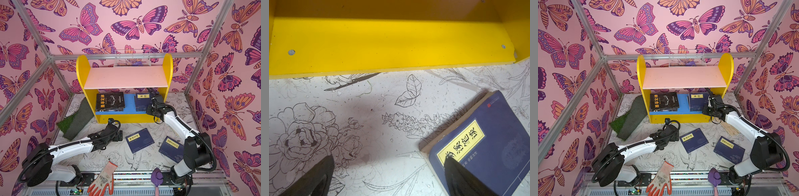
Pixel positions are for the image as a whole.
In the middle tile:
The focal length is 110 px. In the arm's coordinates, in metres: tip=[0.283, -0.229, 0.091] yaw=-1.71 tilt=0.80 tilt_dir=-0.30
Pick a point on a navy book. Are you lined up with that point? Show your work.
Navy book: pixel (505, 140)
Where the gripper would land if it went straight down: (378, 152)
Offset right in the picture: about 0.220 m
Offset up in the picture: about 0.016 m
Picture right, in the arm's axes = (cos(yaw), sin(yaw)) = (cos(-1.71), sin(-1.71)) = (-0.139, -0.990)
Picture up, in the arm's axes = (-sin(yaw), cos(yaw)) = (0.990, -0.139)
Move = offset right * picture right + offset up * picture up = 0.220 * (-0.139, -0.990) + 0.016 * (0.990, -0.139) = (-0.015, -0.220) m
Target = tip + move = (0.283, -0.229) + (-0.015, -0.220) = (0.268, -0.449) m
Length of the move = sqrt((-0.015)^2 + (-0.220)^2) = 0.221 m
Lined up (within 0.02 m)? 0.221 >= 0.02, so no
